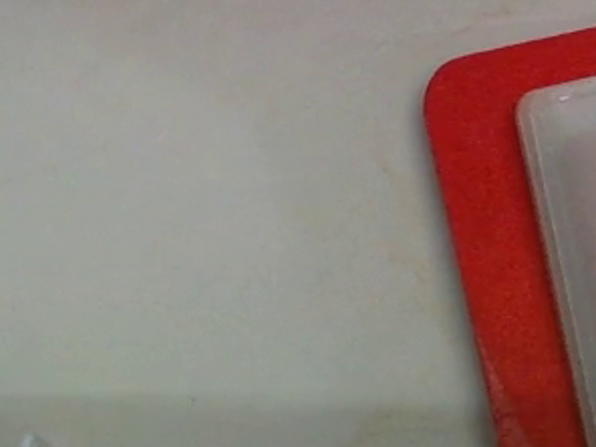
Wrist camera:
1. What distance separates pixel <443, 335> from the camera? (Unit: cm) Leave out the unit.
10.7
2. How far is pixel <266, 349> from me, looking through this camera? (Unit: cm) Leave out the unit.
10.9
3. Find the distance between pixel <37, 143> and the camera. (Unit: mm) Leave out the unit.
108
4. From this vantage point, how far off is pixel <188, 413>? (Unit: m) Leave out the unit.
0.111
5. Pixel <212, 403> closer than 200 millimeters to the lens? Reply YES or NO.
YES.
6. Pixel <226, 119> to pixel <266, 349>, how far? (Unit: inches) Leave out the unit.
1.2
